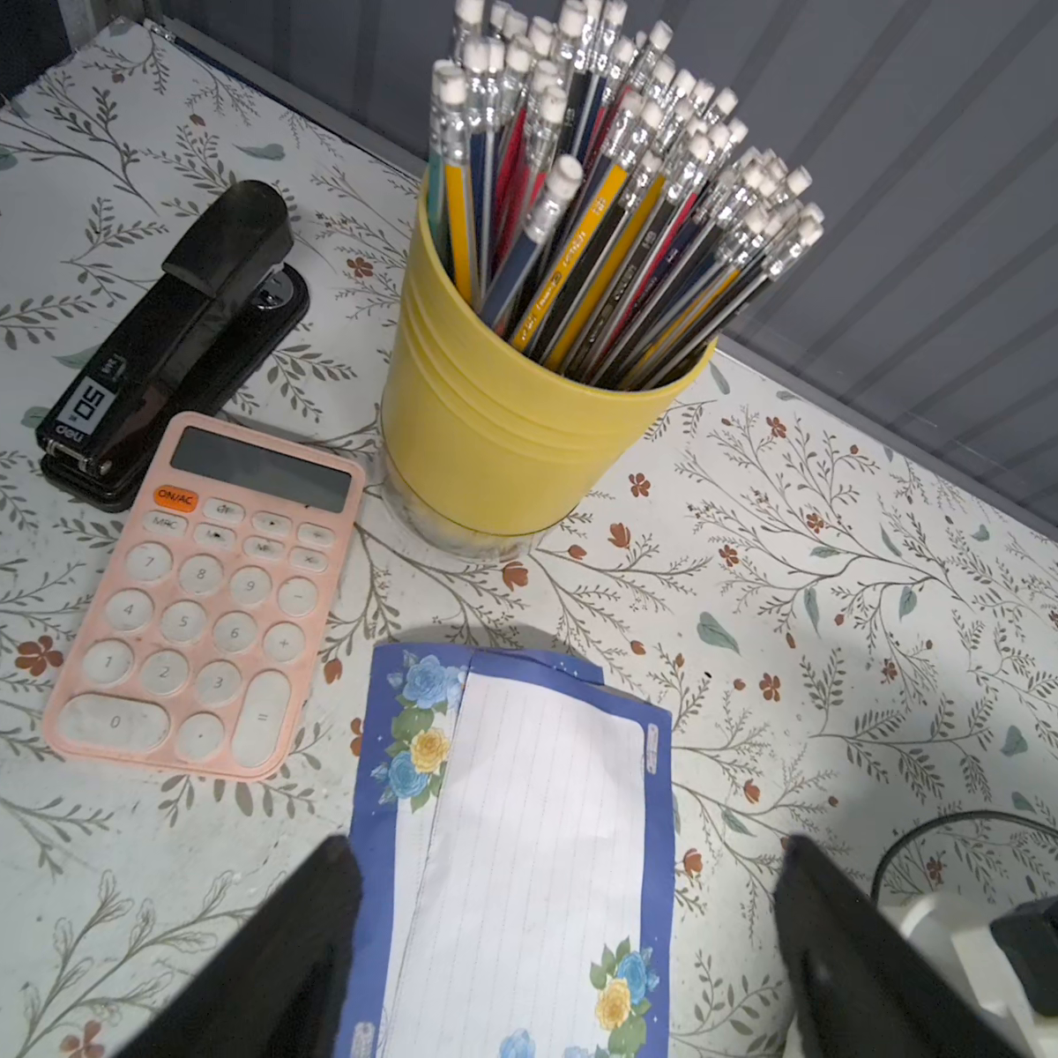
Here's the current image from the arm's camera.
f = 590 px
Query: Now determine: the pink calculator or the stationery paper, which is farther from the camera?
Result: stationery paper
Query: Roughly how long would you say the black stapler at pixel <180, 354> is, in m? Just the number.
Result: 0.147
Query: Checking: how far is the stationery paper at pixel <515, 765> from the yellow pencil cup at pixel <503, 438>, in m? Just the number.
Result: 0.148
